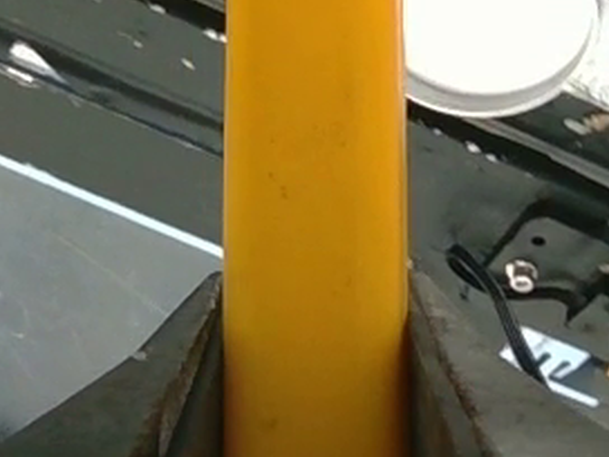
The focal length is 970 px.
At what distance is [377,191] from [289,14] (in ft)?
0.079

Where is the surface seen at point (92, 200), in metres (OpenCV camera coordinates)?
(-0.102, -0.014, 0.469)

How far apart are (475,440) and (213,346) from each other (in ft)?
0.132

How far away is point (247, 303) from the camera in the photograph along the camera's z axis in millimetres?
115

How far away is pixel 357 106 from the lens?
11.6 cm

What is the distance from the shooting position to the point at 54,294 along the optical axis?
21.06 inches

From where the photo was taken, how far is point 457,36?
1.153 feet

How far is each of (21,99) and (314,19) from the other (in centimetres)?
33.6

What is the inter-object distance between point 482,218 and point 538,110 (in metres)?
0.054

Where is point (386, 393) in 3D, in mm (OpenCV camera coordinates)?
(10, 19, 114)

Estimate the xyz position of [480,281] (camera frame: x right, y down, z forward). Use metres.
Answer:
(0.080, 0.023, 0.440)

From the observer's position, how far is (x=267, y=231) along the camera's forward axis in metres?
0.115

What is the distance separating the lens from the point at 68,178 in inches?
18.02

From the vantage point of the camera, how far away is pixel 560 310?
1.441 ft

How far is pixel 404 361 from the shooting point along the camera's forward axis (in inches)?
4.57

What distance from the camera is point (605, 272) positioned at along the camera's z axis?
0.417 m
